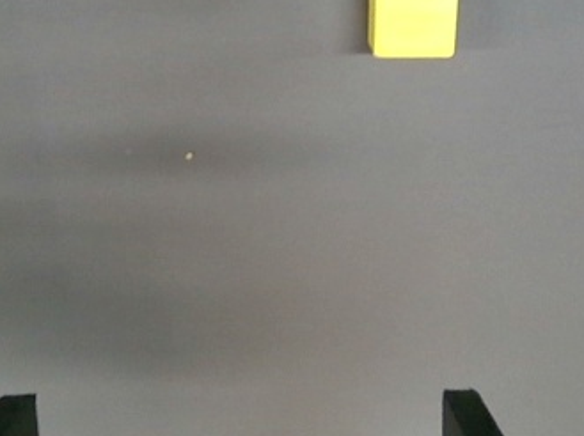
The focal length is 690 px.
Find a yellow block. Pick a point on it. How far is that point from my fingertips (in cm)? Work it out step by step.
Where the fingertips would meet: pixel (241, 404), depth ≈ 16.4 cm
Yellow block: pixel (414, 6), depth ≈ 42.3 cm
Forward = object depth − fingertip depth = 42.3 − 16.4 = 25.9 cm
Right of the fingertips ≈ 8.9 cm
Down from the fingertips ≈ -15.2 cm
Straight-line distance = √(forward² + right² + down²) = √(25.9² + 8.9² + (-15.2)²) = 31.3 cm
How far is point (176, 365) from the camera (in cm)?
56.6
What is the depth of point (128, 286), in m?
0.543
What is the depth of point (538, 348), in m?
0.548
